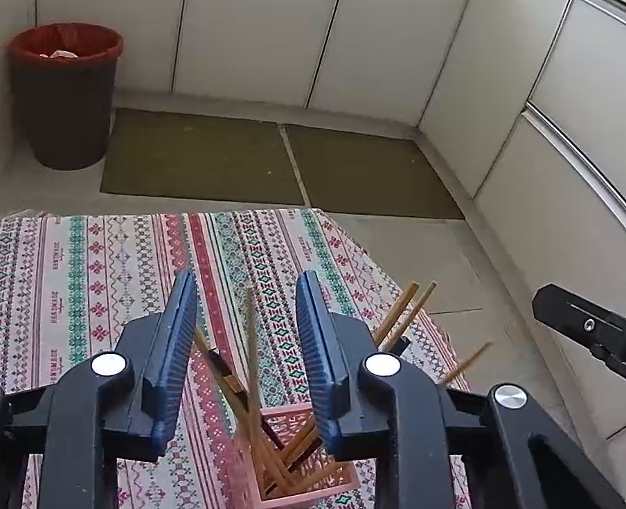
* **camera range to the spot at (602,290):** 73.6 cm.
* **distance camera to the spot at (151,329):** 9.3 cm.
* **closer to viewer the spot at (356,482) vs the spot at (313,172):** The spot at (356,482).
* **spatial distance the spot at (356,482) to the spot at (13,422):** 27.1 cm.
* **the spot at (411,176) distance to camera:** 130.0 cm.
